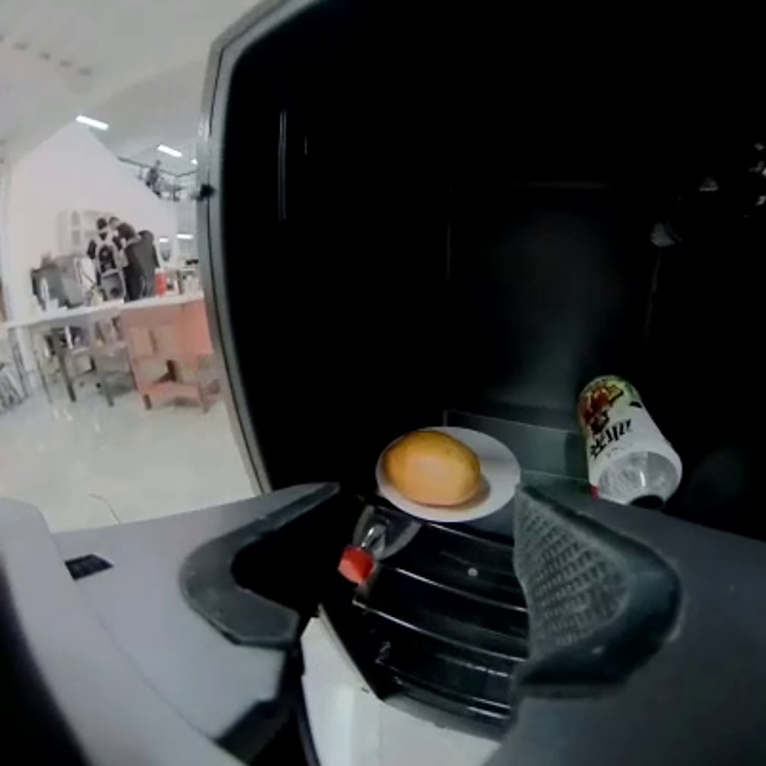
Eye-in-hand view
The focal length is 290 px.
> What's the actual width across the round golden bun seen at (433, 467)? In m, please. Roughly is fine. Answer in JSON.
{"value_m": 0.09}
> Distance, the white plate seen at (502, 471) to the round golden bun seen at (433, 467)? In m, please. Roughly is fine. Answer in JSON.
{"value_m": 0.11}
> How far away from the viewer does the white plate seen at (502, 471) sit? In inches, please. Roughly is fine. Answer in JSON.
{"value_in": 13}
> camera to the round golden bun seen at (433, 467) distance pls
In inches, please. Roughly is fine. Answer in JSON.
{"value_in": 10}
